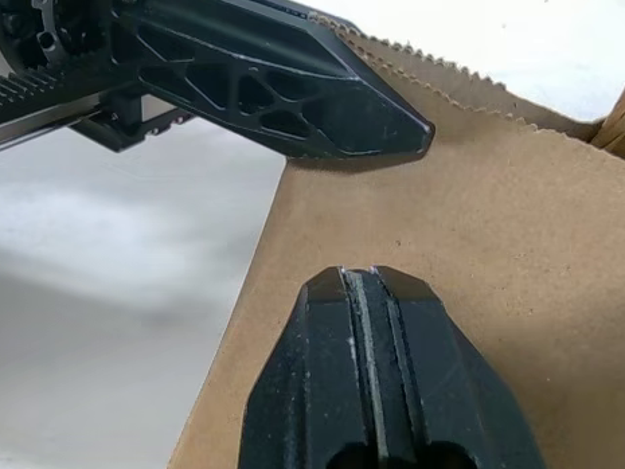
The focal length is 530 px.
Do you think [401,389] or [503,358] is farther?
[503,358]

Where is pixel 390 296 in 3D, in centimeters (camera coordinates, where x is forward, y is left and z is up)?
(7.7, -1.1, -0.9)

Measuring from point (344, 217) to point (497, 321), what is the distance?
1.54 inches

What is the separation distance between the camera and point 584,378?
95mm

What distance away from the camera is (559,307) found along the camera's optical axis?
0.322ft

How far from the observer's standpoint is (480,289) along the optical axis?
105 millimetres

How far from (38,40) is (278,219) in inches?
2.89

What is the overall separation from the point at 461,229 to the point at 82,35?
10.0cm

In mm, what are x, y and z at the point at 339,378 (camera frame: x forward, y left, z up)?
(63, -3, -17)

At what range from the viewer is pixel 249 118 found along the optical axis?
124 mm

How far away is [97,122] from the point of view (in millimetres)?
130

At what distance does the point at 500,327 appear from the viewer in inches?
4.03

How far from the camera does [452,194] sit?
0.11 m

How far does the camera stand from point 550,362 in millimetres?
98

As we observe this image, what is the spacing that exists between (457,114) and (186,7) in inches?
2.49

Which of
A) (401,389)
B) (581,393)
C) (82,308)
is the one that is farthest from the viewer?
(82,308)

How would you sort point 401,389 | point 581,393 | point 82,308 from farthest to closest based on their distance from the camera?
1. point 82,308
2. point 581,393
3. point 401,389

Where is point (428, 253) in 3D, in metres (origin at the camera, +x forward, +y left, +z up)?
(0.112, -0.024, -0.004)

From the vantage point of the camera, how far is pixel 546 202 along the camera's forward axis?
0.10 metres

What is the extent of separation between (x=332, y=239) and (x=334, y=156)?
1.9 centimetres

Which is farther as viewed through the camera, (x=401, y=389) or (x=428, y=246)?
(x=428, y=246)

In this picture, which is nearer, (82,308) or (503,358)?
(503,358)

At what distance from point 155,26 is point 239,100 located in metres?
0.02
